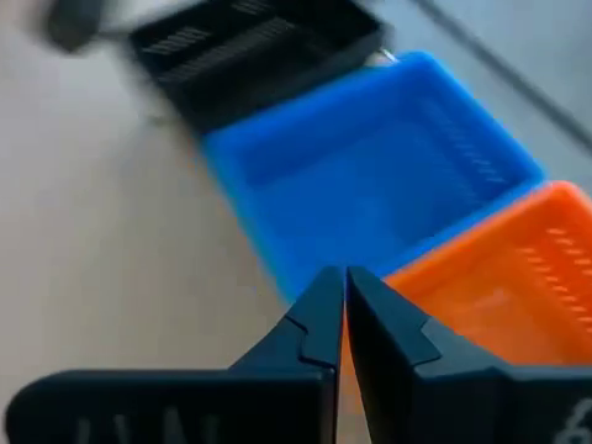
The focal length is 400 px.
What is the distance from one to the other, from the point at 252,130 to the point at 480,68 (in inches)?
44.94

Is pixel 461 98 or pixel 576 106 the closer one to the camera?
pixel 461 98

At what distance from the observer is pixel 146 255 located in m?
0.32

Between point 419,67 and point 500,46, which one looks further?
point 500,46

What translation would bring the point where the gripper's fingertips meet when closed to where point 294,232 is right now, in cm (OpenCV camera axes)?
(-1.7, -1.0, 21.7)

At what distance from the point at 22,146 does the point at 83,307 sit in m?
0.17

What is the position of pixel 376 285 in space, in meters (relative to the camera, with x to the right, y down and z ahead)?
(0.018, 0.014, 0.091)

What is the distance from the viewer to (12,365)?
28.4cm

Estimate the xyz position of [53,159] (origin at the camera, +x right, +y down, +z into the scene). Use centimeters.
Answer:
(-21.5, -5.5, 36.5)

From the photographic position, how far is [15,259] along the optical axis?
12.62 inches

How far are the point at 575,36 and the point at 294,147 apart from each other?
141.6cm

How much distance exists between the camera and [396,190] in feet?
1.11

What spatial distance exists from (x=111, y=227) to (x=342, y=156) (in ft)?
0.67

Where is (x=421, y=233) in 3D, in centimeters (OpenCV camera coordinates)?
(10.1, 0.9, 31.9)

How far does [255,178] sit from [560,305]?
10.03 inches

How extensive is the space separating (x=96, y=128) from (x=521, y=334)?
15.69 inches

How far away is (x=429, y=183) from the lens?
340 mm

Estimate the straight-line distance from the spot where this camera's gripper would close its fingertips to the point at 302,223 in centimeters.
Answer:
22.1

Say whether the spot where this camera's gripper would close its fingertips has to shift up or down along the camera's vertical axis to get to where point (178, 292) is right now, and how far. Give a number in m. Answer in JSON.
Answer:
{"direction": "down", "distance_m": 0.035}

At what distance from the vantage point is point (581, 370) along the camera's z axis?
1.42 inches

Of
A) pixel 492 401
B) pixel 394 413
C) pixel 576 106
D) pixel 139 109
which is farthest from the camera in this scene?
pixel 576 106

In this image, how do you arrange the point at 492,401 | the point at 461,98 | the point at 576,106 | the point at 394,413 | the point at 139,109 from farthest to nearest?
the point at 576,106 → the point at 139,109 → the point at 461,98 → the point at 394,413 → the point at 492,401

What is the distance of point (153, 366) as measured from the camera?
0.28 m

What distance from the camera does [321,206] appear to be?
335mm

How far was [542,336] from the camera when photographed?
27.9 cm

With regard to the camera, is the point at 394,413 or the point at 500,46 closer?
the point at 394,413

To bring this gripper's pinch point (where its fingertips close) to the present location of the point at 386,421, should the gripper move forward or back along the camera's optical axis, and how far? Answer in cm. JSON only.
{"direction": "back", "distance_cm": 3.6}
